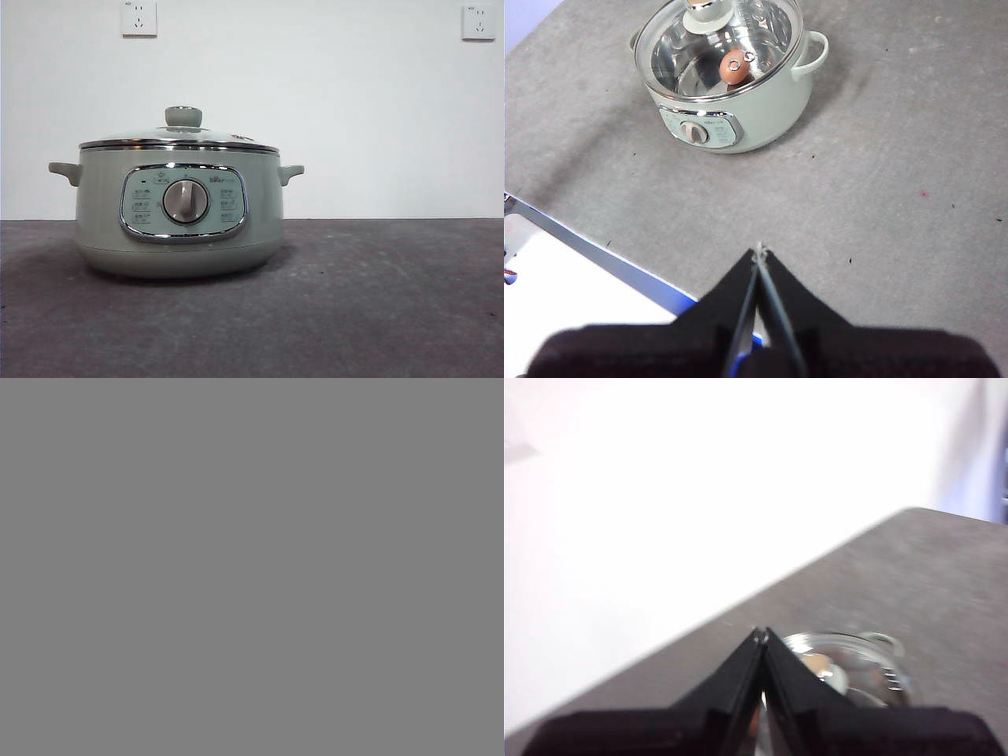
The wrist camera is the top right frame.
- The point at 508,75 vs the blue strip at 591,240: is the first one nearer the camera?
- no
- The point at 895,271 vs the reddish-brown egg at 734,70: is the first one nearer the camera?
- yes
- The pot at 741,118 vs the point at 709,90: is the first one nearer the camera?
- yes
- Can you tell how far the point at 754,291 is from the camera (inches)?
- The point at 754,291 sits about 4.3 inches away.
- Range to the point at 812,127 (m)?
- Roughly 0.549 meters.
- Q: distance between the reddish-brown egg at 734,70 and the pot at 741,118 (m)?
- That's roughly 0.107 meters.
